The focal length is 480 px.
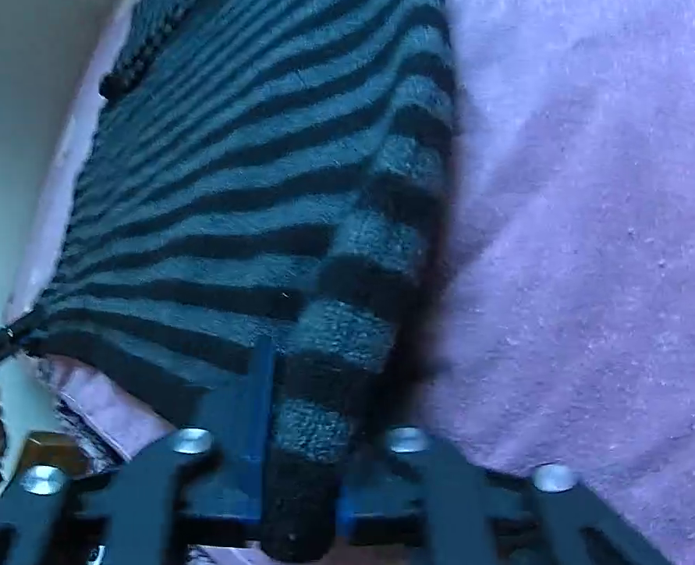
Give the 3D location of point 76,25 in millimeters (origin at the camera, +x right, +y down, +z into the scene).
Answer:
(-792, -753, 1116)

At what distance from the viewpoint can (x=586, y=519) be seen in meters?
0.065

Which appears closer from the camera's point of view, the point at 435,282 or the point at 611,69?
the point at 611,69

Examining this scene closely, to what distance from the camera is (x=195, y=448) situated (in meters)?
0.082

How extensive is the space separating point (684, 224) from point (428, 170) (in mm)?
58

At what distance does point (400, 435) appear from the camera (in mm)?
91

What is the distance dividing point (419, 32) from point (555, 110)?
4.5cm

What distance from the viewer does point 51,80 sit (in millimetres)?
1077

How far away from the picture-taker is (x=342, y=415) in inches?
3.74

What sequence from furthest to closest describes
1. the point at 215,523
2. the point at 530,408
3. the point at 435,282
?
1. the point at 435,282
2. the point at 530,408
3. the point at 215,523

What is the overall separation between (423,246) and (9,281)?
127.5 cm

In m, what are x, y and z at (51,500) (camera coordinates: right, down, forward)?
(-0.047, 0.038, 0.063)

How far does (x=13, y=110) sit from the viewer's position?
1.019 metres

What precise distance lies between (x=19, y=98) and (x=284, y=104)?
129.4 centimetres

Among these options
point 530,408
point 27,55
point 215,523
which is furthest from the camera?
point 27,55

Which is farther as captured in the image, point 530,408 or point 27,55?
point 27,55

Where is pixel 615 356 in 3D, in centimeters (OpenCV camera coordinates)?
(5.0, 1.5, 8.0)

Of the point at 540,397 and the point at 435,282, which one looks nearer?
the point at 540,397

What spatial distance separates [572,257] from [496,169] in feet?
0.097

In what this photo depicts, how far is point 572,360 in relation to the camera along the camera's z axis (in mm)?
87

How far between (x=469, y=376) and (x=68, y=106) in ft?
4.500

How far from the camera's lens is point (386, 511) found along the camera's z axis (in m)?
0.074

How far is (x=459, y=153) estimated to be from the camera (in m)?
0.118
